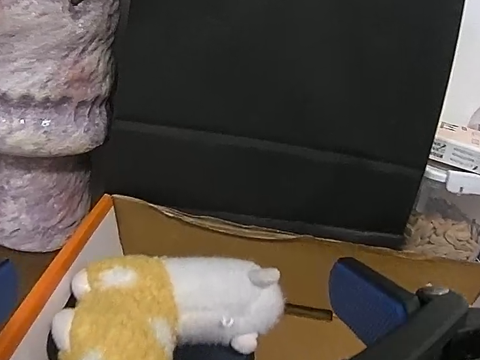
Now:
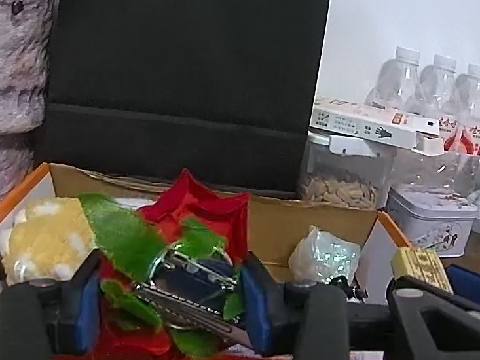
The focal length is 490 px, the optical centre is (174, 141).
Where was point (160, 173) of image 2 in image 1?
[247, 210]
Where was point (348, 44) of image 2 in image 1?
[457, 56]
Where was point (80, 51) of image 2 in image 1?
[157, 55]
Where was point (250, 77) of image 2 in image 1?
[367, 98]
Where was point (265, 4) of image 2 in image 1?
[390, 9]
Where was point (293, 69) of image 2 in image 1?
[417, 91]
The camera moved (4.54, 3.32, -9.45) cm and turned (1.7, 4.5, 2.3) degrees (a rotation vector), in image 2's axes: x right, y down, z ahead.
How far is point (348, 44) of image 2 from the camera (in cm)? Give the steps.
In image 1: (457, 56)
Lens distortion: too large to triangulate
Estimated depth ~ 57.6 cm
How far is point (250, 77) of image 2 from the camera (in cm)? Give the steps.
In image 1: (367, 98)
Lens distortion: too large to triangulate
Estimated depth ~ 45.7 cm
